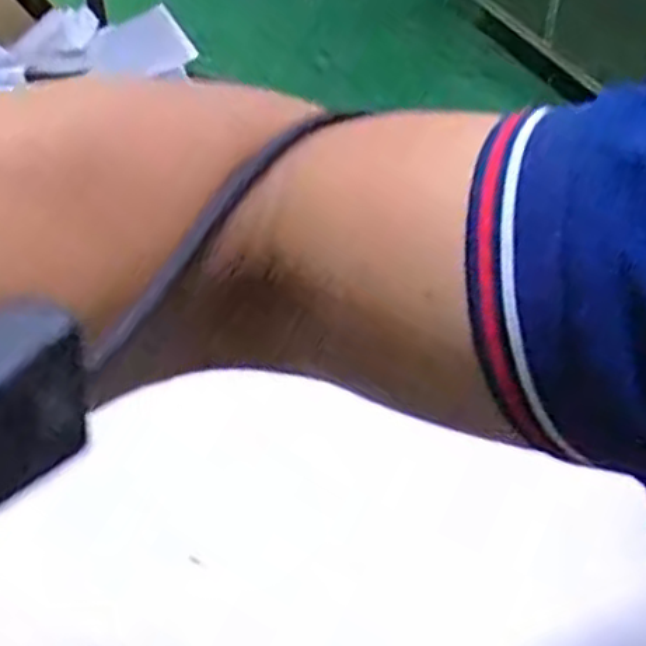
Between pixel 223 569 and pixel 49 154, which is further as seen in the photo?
pixel 223 569

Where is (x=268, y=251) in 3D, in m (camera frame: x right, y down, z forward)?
(-0.013, -0.018, 0.226)

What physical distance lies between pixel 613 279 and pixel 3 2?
2452 millimetres

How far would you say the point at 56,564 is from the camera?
0.73 m

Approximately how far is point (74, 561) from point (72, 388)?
1.955ft

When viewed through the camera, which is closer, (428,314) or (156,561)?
(428,314)

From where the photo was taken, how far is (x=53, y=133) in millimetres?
206

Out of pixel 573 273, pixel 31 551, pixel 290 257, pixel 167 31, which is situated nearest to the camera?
pixel 573 273

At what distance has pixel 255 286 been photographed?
23.3 centimetres

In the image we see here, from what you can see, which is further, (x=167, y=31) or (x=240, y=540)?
(x=167, y=31)

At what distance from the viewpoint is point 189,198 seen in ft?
0.74

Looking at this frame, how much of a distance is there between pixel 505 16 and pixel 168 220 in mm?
2532

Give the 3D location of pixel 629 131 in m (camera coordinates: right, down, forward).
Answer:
(0.072, -0.045, 0.207)

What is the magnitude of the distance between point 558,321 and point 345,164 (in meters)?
0.07

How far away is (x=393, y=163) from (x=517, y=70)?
251.0 cm

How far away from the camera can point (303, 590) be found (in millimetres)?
757

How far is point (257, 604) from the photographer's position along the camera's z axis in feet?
2.49

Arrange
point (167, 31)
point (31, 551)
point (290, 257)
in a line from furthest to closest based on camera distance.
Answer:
1. point (167, 31)
2. point (31, 551)
3. point (290, 257)

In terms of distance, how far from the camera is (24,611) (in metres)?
0.72

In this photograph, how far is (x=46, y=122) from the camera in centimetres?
20.5

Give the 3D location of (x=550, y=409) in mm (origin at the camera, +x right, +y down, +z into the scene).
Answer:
(52, 19, 207)

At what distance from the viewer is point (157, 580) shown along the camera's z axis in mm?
741

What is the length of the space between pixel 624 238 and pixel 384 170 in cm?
6.5
